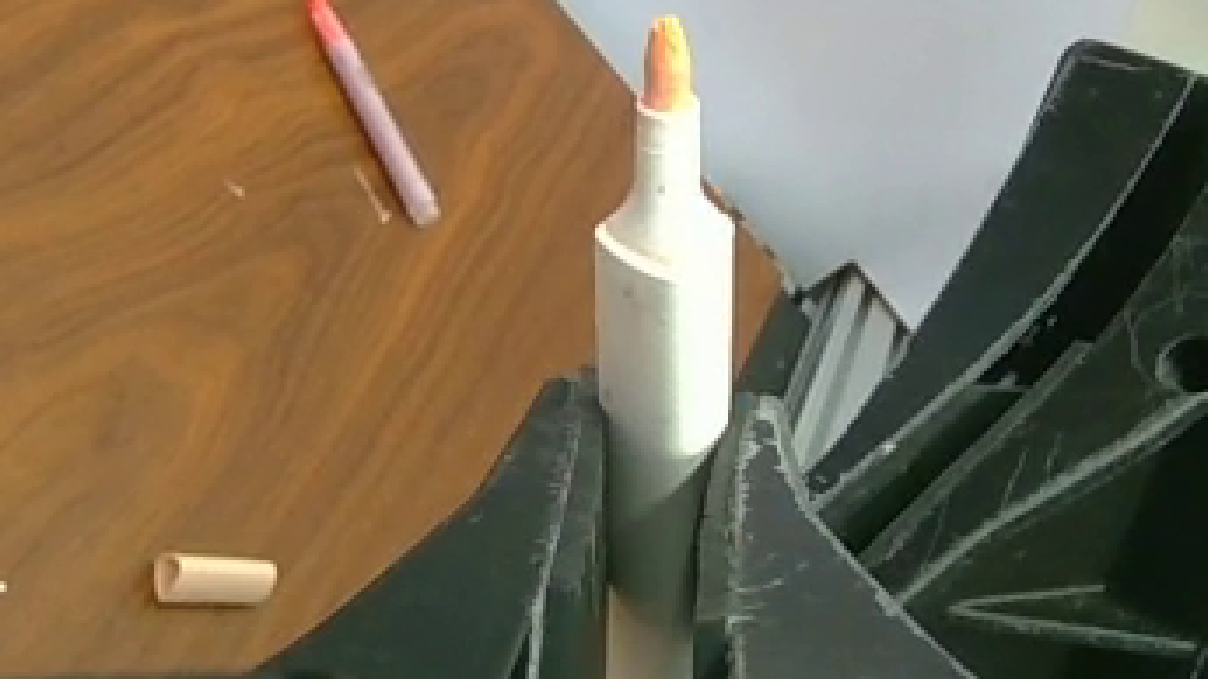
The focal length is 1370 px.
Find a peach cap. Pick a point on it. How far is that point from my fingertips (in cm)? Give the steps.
Where the fingertips would meet: at (668, 422), depth ~ 14.8 cm
Peach cap: at (215, 579), depth ~ 36.6 cm
Forward = object depth - fingertip depth = 36.6 - 14.8 = 21.8 cm
Right of the fingertips ~ -13.4 cm
Down from the fingertips ~ 7.9 cm
Distance = sqrt(forward**2 + right**2 + down**2) = sqrt(21.8**2 + (-13.4)**2 + 7.9**2) = 26.8 cm
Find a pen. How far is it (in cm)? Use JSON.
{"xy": [646, 292], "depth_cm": 12.1}
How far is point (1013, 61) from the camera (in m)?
0.732
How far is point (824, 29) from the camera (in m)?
0.751
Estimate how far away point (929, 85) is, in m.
0.750
